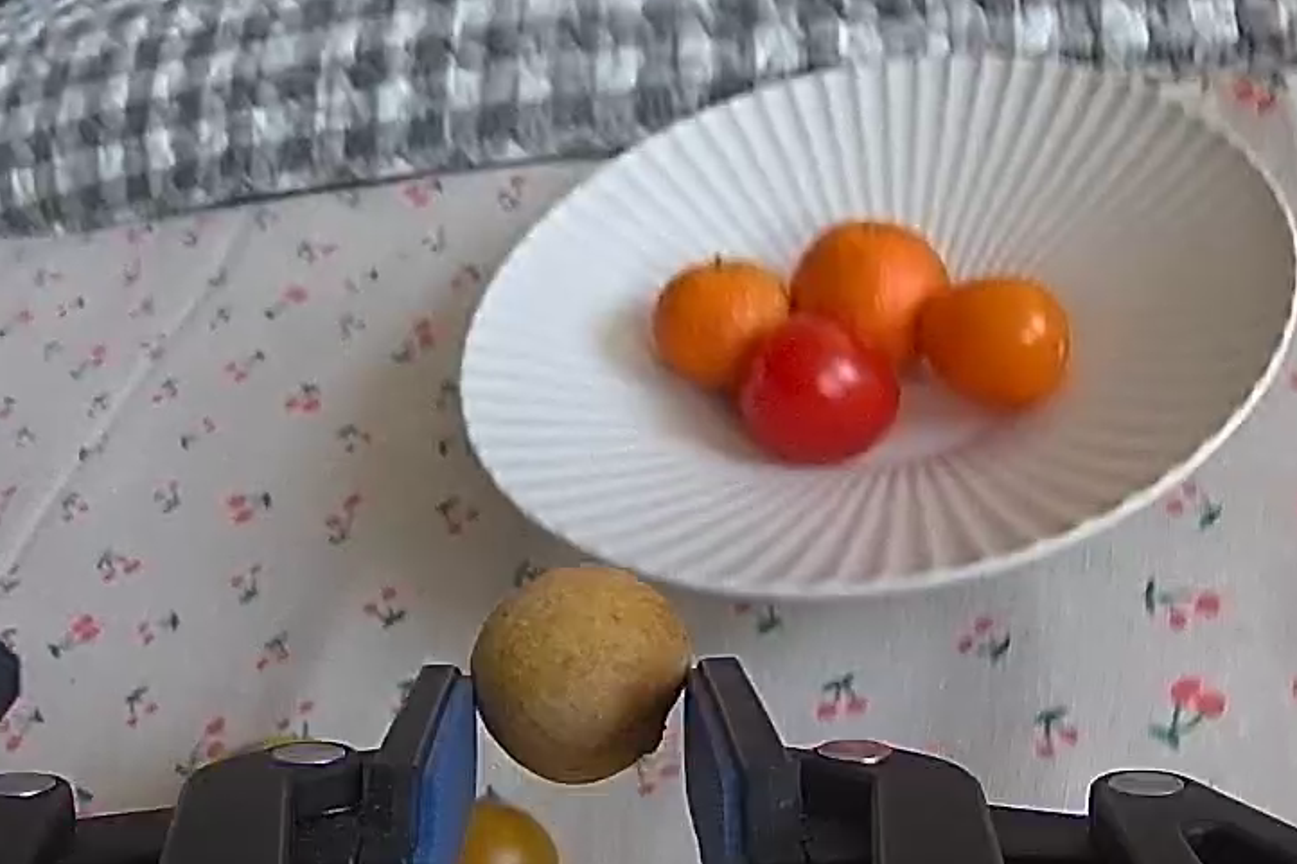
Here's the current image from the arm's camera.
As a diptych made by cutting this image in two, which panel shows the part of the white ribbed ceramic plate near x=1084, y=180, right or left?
right
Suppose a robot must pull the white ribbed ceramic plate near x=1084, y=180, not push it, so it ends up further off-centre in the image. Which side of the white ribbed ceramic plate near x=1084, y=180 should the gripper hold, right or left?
right
